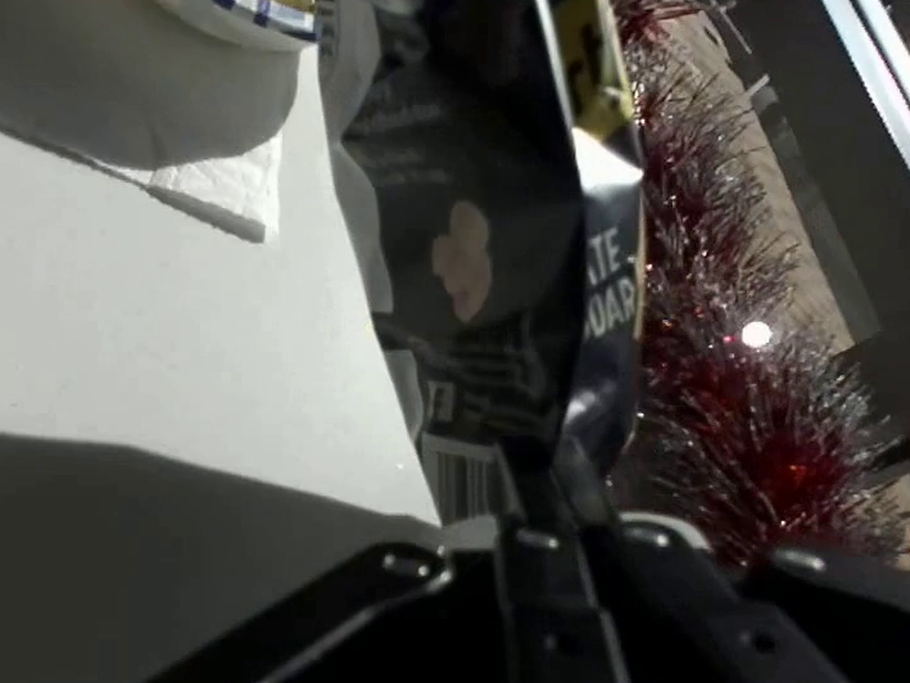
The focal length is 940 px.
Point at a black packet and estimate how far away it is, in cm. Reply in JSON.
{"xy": [487, 155], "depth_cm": 14.0}
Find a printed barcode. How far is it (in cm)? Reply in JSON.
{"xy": [463, 467], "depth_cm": 16.2}
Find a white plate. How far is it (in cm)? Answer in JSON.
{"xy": [225, 8], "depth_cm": 25.3}
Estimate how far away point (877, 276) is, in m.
0.521
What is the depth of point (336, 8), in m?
0.144
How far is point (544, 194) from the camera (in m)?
0.137
